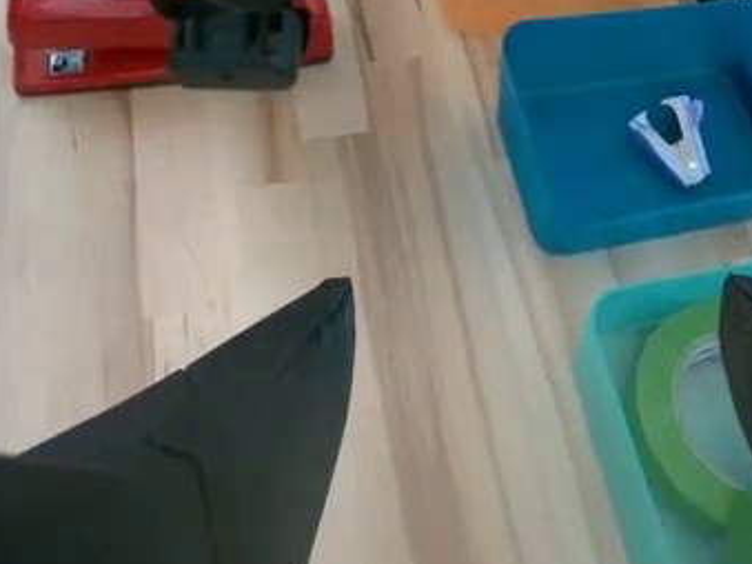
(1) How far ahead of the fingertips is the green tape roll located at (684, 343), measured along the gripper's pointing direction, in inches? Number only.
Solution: 9.0
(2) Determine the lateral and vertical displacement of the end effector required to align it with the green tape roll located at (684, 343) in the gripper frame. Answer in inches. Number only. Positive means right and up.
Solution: (3.8, -6.1)
